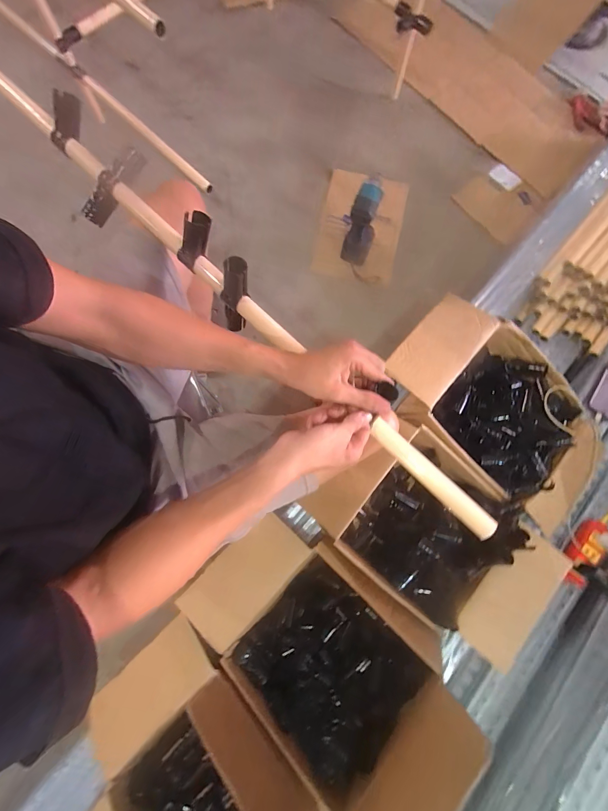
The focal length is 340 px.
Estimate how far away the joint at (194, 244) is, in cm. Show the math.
Endpoints: (200, 211), (188, 269)
True size ~ 8.6 cm
Size in the image = sqrt((200 - 188)**2 + (269 - 211)**2) = 59 px
Depth = focal length * true size / size in the image = 340 * 8.6 / 59 = 49.6 cm
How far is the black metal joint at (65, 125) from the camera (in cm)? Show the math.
Endpoints: (67, 92), (64, 154)
True size ~ 9.7 cm
Size in the image = sqrt((67 - 64)**2 + (154 - 92)**2) = 62 px
Depth = focal length * true size / size in the image = 340 * 9.7 / 62 = 53.2 cm
